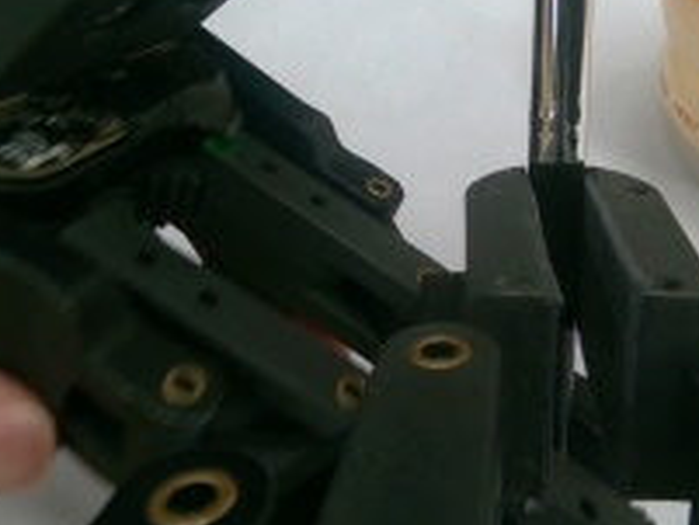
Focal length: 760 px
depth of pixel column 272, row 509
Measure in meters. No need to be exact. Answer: 0.07 m.
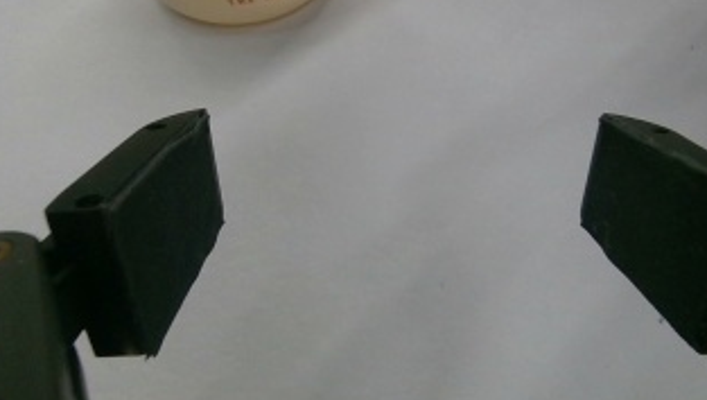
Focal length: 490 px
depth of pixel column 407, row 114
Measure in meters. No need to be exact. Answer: 0.22 m.
